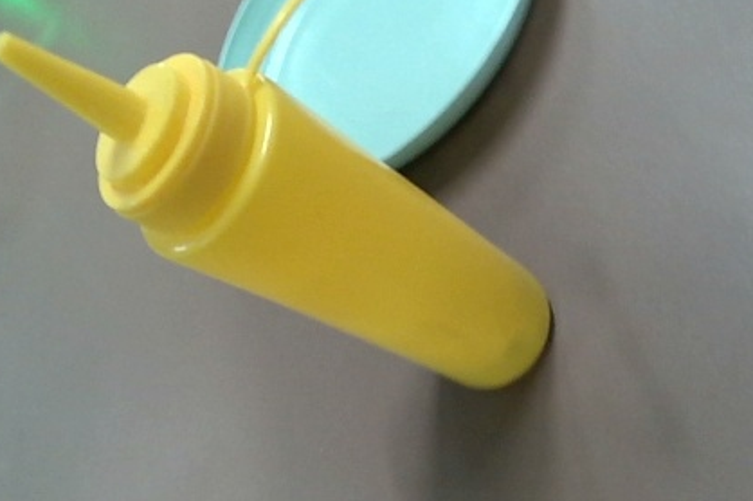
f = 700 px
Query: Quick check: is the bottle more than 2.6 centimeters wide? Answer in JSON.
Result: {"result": true}
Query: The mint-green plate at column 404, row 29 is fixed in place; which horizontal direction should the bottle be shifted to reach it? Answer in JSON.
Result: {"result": "right"}
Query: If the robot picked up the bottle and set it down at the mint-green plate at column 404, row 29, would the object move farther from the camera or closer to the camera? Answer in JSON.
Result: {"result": "farther"}
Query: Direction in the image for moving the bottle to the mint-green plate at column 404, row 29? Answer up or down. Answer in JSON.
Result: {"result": "up"}
